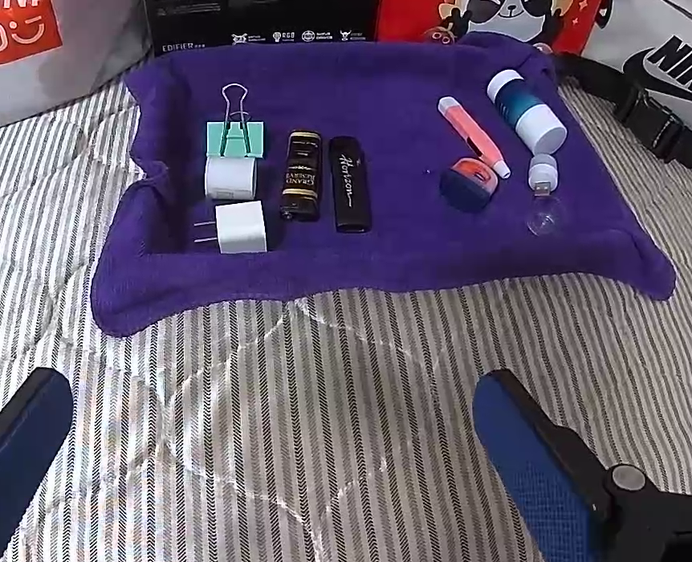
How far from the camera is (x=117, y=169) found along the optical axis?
332 mm

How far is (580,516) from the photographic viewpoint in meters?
0.072

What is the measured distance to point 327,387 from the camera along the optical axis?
27.0 centimetres

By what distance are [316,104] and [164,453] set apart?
281 millimetres

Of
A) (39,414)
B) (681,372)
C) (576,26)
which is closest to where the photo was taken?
(39,414)

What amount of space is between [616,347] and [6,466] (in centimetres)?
33.7

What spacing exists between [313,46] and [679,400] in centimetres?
39.1

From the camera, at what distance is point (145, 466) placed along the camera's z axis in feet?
0.768

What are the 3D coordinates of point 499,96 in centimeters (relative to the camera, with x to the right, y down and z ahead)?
(13.3, -14.9, 37.9)

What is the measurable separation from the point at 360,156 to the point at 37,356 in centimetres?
25.4

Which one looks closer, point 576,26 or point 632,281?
point 632,281

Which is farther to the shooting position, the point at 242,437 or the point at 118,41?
the point at 118,41

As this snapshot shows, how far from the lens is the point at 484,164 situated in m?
0.338

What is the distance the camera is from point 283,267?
0.881 feet

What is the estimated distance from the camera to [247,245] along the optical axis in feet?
0.933

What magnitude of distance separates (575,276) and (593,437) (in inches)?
4.49

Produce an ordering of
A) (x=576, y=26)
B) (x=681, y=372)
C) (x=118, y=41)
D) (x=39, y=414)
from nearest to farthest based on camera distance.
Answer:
(x=39, y=414) → (x=681, y=372) → (x=118, y=41) → (x=576, y=26)

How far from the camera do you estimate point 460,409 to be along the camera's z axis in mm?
271

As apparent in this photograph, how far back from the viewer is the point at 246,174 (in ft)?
0.989

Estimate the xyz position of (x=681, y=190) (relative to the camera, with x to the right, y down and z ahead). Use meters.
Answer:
(0.328, -0.076, 0.391)

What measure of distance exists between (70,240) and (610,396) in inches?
14.73

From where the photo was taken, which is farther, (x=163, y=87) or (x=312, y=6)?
(x=312, y=6)

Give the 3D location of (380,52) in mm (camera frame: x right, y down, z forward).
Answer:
(34, -188, 380)
